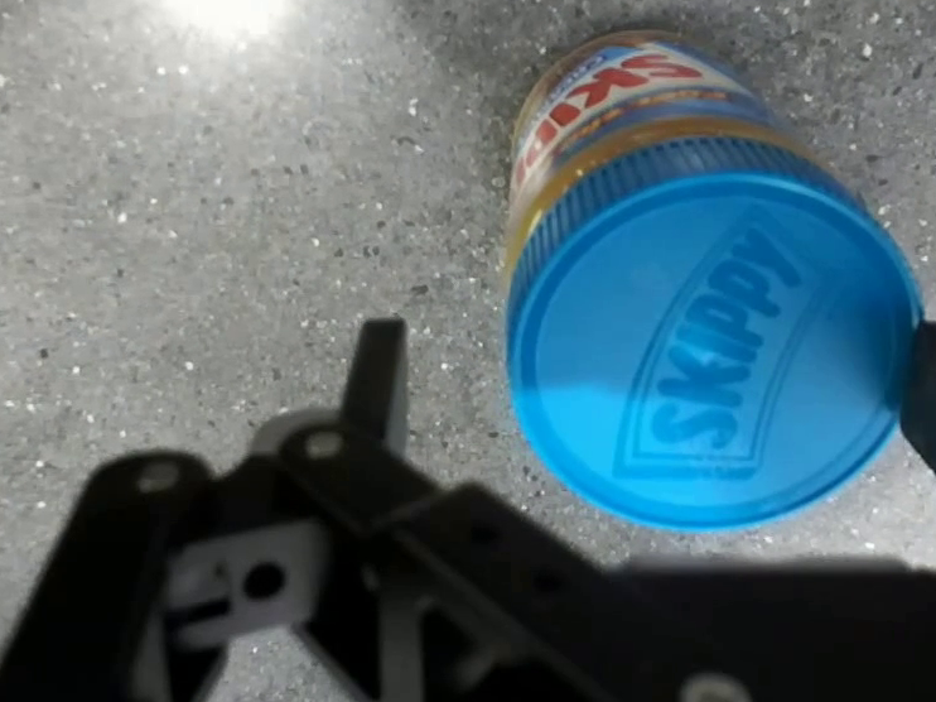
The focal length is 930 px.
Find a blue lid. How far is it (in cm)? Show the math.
Position in the image: (714, 291)
Opposite edges: (511, 290), (903, 378)
Size in the image = sqrt((903 - 511)^2 + (378 - 290)^2) = 402 px
True size ≈ 6.9 cm
Depth = focal length * true size / size in the image = 930 * 6.9 / 402 = 16.0 cm
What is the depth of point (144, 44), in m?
0.27
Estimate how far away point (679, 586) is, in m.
0.09
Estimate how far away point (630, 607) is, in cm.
7.9
